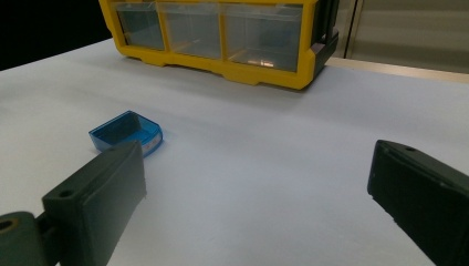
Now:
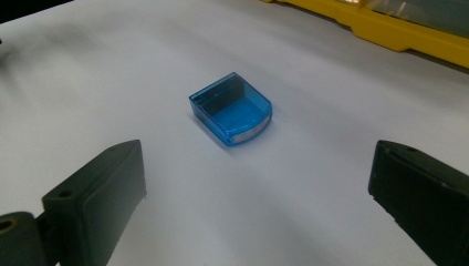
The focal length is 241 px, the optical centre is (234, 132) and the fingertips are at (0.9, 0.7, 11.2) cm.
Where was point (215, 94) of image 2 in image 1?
[112, 127]
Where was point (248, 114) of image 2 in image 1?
[142, 138]
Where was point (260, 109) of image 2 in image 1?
[150, 130]
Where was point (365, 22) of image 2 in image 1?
[230, 70]
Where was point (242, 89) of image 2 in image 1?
[136, 120]
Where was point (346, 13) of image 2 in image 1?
[217, 66]
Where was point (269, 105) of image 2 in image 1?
[157, 127]
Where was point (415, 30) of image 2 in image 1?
[261, 70]
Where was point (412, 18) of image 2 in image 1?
[257, 64]
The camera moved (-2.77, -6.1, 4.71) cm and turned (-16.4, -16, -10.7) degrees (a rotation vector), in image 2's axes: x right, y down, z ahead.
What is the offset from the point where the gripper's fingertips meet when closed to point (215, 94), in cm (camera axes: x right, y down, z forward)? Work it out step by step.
In image 1: (112, 127)
Lens distortion: small
Without the rotation = (112, 127) rotated by (16.4, 16, 10.7) degrees = (193, 43)
Disparity in y = 43 - 94 = -51 px
Pixels from centre = 43 - 132 = -89 px
Depth = (focal length * move down - pixels from centre * move ahead) / disparity = (241 * (-6.1) - (-89) * 4.71) / (-51) = (-1470.1 - (-419.19)) / (-51) = -1050.91 / (-51) = 20.6 cm
Right of the camera = (x - centre x) * depth / focal length = (215 - 234) * 20.6 / 241 = -1.6 cm
Down from the camera = (y - centre y) * depth / focal length = (94 - 132) * 20.6 / 241 = -3.2 cm
From the fingertips = (right, down, depth) - fingertips = (-1.6, -3.2, 20.6) - (0.9, 0.7, 11.2) = (-2.5, -3.9, 9.4) cm
Between the fingers? no
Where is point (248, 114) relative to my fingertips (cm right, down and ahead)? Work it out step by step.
In image 1: (142, 138)
Lens distortion: small
Without the rotation = (142, 138) rotated by (16.4, 16, 10.7) degrees = (218, 58)
Disparity in y = 58 - 114 = -56 px
Pixels from centre = 58 - 132 = -74 px
Depth = (focal length * move down - pixels from centre * move ahead) / disparity = (241 * (-6.1) - (-74) * 4.71) / (-56) = (-1470.1 - (-348.54)) / (-56) = -1121.56 / (-56) = 20.0 cm
Right of the camera = (x - centre x) * depth / focal length = (248 - 234) * 20.0 / 241 = 1.2 cm
Down from the camera = (y - centre y) * depth / focal length = (114 - 132) * 20.0 / 241 = -1.5 cm
From the fingertips = (right, down, depth) - fingertips = (1.2, -1.5, 20.0) - (0.9, 0.7, 11.2) = (0.3, -2.2, 8.8) cm
Between the fingers? no
